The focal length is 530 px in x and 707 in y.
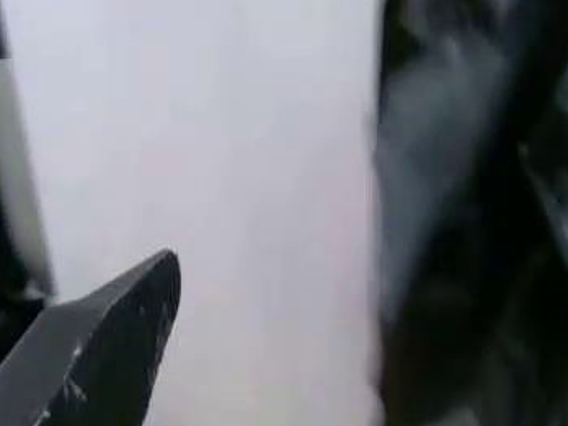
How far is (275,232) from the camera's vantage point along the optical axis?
580 millimetres

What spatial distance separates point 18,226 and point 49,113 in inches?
19.47

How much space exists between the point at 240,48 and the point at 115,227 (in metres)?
0.287

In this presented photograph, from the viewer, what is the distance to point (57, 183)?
78.7cm

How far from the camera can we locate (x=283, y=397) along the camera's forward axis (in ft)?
2.038

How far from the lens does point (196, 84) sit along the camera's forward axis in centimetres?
60.5

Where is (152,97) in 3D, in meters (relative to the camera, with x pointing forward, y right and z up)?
(0.648, -0.151, 0.100)

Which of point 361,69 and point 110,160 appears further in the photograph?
point 110,160

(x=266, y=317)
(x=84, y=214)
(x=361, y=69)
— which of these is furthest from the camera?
(x=84, y=214)

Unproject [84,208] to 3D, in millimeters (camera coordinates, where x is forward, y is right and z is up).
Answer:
(767, -272, 3)

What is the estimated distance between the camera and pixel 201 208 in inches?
25.13

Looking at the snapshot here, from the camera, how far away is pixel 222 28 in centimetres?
57.1

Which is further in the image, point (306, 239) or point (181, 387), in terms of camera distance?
point (181, 387)

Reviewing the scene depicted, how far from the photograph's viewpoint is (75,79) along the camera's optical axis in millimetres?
723

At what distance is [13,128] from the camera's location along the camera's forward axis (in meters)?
1.114

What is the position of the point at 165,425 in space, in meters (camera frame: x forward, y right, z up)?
(0.762, -0.166, -0.225)

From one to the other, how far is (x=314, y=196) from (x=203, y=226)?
162 millimetres

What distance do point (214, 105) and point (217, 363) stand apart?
24.1cm

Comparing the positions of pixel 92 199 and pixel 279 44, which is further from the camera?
pixel 92 199

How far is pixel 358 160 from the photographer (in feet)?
1.653

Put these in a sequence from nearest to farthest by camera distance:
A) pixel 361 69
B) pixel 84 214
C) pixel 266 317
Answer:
pixel 361 69, pixel 266 317, pixel 84 214

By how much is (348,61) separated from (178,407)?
0.440m

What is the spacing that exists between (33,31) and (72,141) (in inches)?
4.62
